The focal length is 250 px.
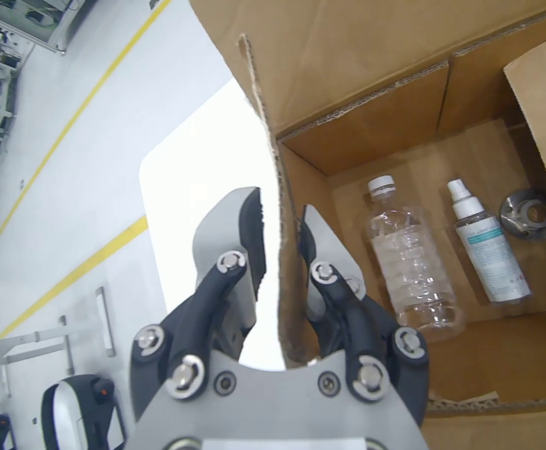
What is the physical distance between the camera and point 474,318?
0.27m

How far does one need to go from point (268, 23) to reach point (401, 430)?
21.8 cm

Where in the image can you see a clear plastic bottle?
(411, 267)

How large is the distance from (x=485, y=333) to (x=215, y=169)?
0.47m

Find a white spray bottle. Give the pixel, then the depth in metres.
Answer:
(487, 250), 0.235 metres

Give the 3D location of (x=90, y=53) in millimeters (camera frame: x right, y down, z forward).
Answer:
(-1662, -1553, 2046)

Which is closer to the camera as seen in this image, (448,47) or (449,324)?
(448,47)

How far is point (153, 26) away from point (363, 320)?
90.46 inches

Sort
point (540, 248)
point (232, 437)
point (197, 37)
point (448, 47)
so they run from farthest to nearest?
1. point (197, 37)
2. point (540, 248)
3. point (448, 47)
4. point (232, 437)

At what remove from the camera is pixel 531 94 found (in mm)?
154

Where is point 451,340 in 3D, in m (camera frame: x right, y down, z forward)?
(0.184, 0.120, 0.244)

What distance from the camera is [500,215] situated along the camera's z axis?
0.827 ft

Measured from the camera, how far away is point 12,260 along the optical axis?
268.1 centimetres

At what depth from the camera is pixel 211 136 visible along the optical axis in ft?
1.61

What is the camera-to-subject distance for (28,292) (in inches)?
93.98

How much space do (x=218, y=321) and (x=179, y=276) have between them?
0.48 m

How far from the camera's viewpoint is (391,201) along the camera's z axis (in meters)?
0.31

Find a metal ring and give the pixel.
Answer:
(528, 216)

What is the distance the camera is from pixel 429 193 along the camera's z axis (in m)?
0.29

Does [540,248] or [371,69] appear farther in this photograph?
[540,248]
